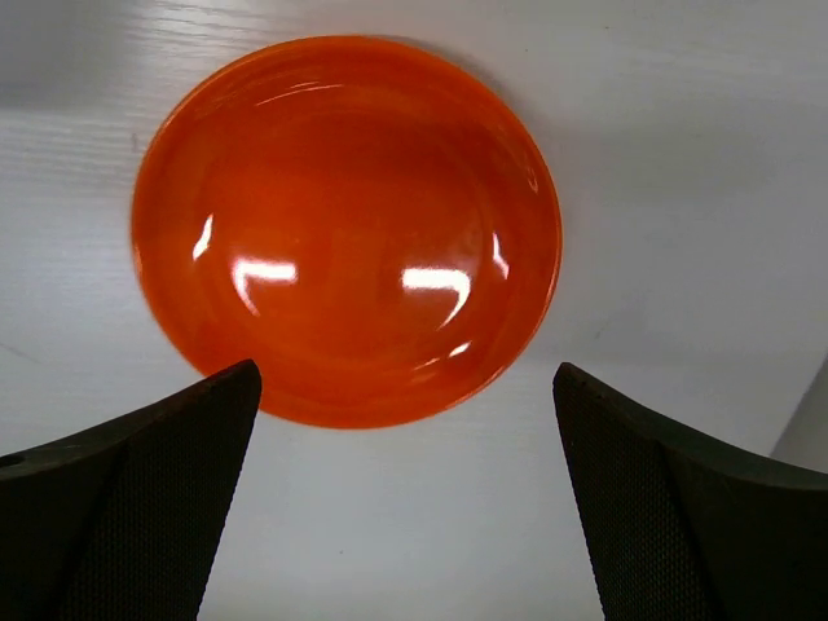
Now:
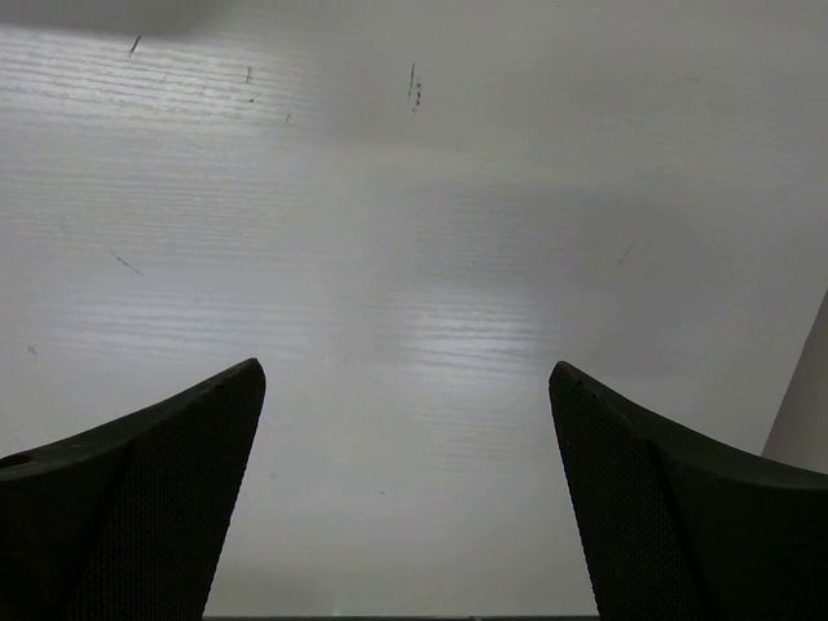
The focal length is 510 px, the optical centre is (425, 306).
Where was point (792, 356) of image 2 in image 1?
[781, 417]
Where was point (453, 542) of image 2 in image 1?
[417, 588]
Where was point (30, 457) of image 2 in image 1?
on the gripper
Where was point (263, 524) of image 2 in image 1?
[218, 581]
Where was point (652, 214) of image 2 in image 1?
[636, 285]
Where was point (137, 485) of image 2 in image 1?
on the gripper
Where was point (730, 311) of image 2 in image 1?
[717, 378]
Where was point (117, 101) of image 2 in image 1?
out of view
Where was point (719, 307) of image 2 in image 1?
[706, 375]
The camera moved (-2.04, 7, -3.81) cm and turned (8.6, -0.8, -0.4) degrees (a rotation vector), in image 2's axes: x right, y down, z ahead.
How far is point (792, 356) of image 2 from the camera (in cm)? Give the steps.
Match in image 1: (781, 417)
Lens distortion: small
With the camera's turn undone = (781, 417) rotated by (-8.6, 0.8, 0.4) degrees = (808, 505)
Parallax in y = 505 - 356 = 149 px
Pixels from centre = 505 - 306 = 199 px
Depth = (focal length · move down - pixels from centre · move ahead) / parallax = (510 · 7 - 199 · (-3.81)) / 149 = (3570 - (-758.19)) / 149 = 4328.19 / 149 = 29.0 cm
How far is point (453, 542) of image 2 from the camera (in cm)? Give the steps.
Match in image 1: (417, 588)
Lens distortion: small
With the camera's turn undone = (417, 588) rotated by (-8.6, 0.8, 0.4) degrees = (421, 698)
Parallax in y = 698 - 542 = 156 px
Pixels from centre = 698 - 306 = 392 px
Depth = (focal length · move down - pixels from centre · move ahead) / parallax = (510 · 7 - 392 · (-3.81)) / 156 = (3570 - (-1493.52)) / 156 = 5063.52 / 156 = 32.5 cm
